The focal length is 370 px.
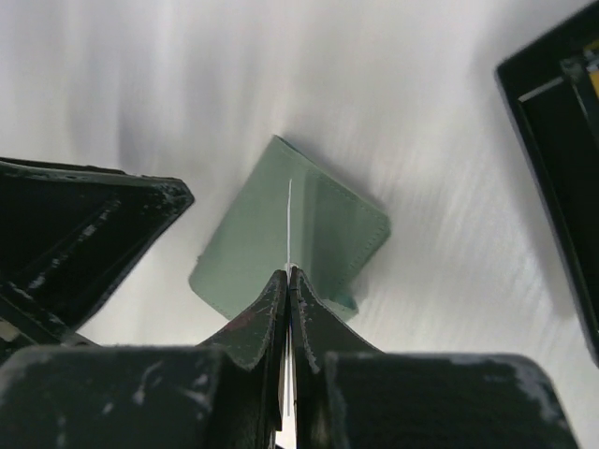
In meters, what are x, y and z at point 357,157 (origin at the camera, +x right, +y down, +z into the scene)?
(0.029, -0.035, 0.185)

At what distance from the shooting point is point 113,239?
15.1 cm

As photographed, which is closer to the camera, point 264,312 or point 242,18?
point 264,312

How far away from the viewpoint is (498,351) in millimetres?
173

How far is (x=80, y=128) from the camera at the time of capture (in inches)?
10.21

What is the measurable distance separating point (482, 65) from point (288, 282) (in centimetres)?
12.6

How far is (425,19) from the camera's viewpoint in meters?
0.16

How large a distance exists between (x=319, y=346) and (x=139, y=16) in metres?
0.24

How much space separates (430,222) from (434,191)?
0.049ft

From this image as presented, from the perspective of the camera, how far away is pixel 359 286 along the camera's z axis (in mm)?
195

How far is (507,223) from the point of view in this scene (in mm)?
163

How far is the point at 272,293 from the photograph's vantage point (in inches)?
4.47

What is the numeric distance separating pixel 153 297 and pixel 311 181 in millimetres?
150

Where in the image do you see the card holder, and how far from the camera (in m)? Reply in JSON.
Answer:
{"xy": [282, 243], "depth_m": 0.196}

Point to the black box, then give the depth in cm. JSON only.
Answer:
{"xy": [562, 140], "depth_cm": 12.1}

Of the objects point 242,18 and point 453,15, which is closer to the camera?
point 453,15

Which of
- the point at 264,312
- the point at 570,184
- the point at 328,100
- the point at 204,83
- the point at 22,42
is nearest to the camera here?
the point at 264,312

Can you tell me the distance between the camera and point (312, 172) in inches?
7.25

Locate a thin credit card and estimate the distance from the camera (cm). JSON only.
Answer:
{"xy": [288, 220], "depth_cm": 19.3}

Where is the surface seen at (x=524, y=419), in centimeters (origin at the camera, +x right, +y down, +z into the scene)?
(1.9, 1.6, 3.0)
